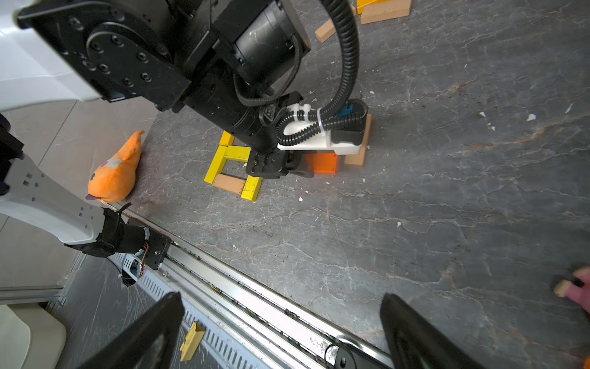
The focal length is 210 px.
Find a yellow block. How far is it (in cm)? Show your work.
Location: (218, 163)
Opposite edges: (209, 183), (225, 146)
Apparent span = √((225 − 209)² + (183 − 146)²) = 40 px
Real span ≈ 8.9 cm
Depth = focal length × real span ÷ apparent span = 210 × 8.9 ÷ 40 = 46.7 cm
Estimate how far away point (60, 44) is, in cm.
12.8
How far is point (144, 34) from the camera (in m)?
0.13
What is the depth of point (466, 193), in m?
0.27
